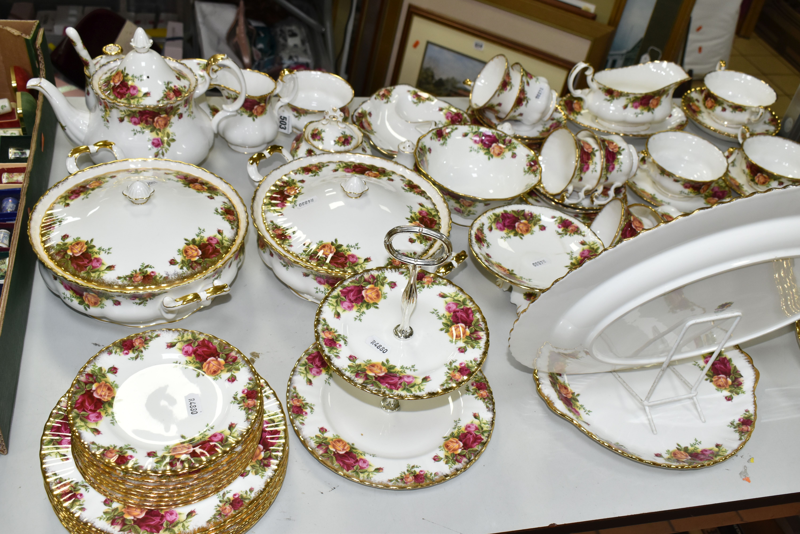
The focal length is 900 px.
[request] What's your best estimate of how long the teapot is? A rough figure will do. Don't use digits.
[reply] twenty-six centimetres
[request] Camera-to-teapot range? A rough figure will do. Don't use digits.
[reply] one hundred five centimetres
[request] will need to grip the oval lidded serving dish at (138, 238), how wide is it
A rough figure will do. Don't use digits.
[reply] twenty-three centimetres
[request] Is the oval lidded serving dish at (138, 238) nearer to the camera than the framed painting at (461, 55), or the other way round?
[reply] the oval lidded serving dish
